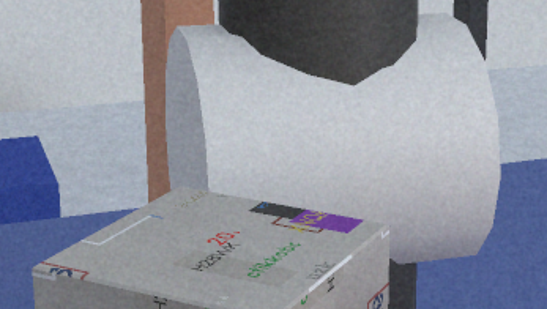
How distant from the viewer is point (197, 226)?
0.348 m

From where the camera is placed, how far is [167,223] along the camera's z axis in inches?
13.80

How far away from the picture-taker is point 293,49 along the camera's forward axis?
0.407 metres

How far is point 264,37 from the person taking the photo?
1.346ft

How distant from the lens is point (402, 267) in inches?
17.42
